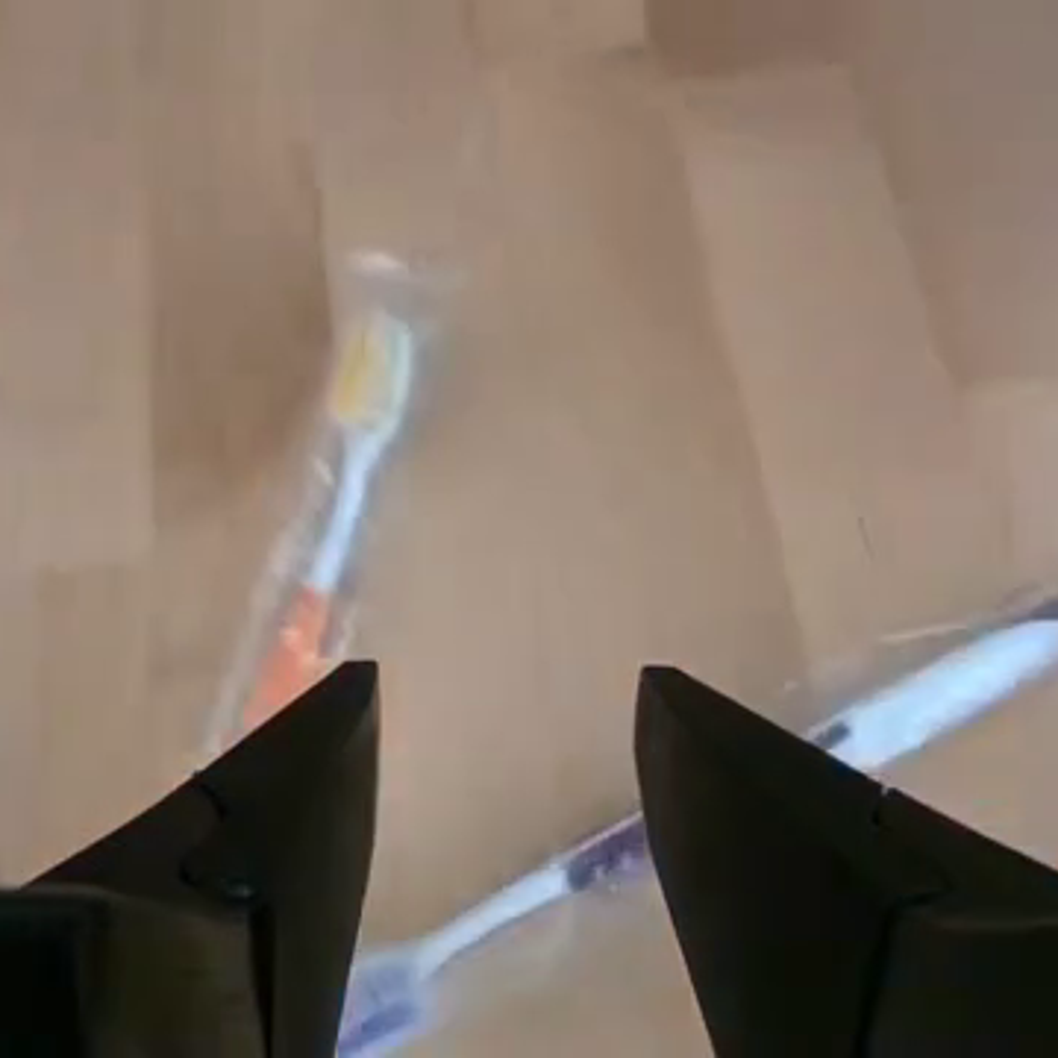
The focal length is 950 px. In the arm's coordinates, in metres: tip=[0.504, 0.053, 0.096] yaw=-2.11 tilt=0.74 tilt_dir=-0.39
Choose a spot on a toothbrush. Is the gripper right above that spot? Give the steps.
Toothbrush: pixel (921, 706)
Spot straight below the gripper: (531, 801)
Offset right in the image ≈ 0.080 m
Offset up in the image ≈ 0.018 m
Image right, in the arm's axes = (cos(yaw), sin(yaw)) = (cos(-2.11), sin(-2.11)) = (-0.513, -0.858)
Image up, in the arm's axes = (-sin(yaw), cos(yaw)) = (0.858, -0.513)
Move = offset right · image right + offset up · image up = 0.080 · (-0.513, -0.858) + 0.018 · (0.858, -0.513) = (-0.026, -0.078) m
Target = tip + move = (0.504, 0.053) + (-0.026, -0.078) = (0.478, -0.025) m
Distance to move = √((-0.026)² + (-0.078)²) = 0.082 m
Lined up (within 0.02 m)? 0.082 ≥ 0.02, so no
